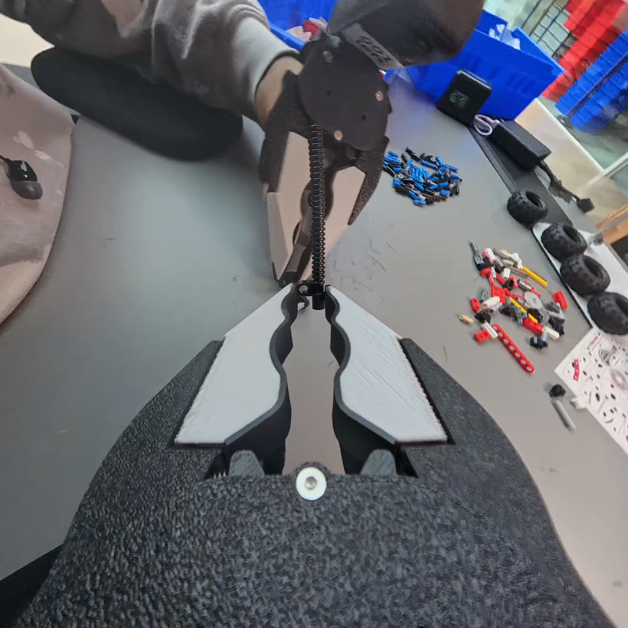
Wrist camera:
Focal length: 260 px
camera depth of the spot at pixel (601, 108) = 317.1 cm
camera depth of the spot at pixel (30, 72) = 25.3 cm
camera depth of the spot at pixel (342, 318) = 10.8 cm
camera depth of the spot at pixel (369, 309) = 24.1 cm
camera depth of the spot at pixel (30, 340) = 15.6 cm
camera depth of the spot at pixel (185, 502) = 4.9 cm
